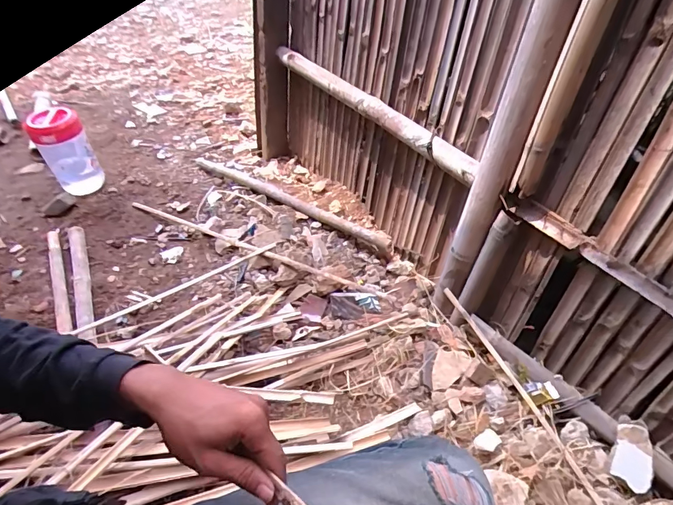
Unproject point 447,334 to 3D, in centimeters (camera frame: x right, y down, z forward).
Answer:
(27.5, 20.2, 103.2)

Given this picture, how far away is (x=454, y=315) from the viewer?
3.481 ft

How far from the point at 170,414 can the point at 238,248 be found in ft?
3.09

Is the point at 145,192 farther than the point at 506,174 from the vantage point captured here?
Yes

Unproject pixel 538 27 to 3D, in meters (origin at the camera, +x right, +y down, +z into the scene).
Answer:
(0.345, -0.384, 0.710)

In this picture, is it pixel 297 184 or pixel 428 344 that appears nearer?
pixel 428 344

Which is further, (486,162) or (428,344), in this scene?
(428,344)

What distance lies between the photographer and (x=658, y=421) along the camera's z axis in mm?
798

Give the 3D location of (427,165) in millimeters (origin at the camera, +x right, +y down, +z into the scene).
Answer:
(230, -221, 1055)

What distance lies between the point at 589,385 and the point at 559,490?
229mm

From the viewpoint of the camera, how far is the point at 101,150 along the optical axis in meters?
1.80

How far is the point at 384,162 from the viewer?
1.23m

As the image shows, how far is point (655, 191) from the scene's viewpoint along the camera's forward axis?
27.56 inches

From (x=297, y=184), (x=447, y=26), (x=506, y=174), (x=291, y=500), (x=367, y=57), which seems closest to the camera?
(x=291, y=500)

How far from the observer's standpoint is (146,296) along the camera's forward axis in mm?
1144

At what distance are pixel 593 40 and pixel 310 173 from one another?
40.40 inches

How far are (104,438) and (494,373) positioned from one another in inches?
32.17

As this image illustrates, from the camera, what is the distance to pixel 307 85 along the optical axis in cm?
141.2

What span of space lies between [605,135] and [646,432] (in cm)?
56.4

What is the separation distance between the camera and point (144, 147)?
5.836 ft

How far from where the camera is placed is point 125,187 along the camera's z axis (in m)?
1.56

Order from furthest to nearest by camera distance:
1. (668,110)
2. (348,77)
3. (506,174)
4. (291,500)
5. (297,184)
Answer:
(297,184)
(348,77)
(506,174)
(668,110)
(291,500)

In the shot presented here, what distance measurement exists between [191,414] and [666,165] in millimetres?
788
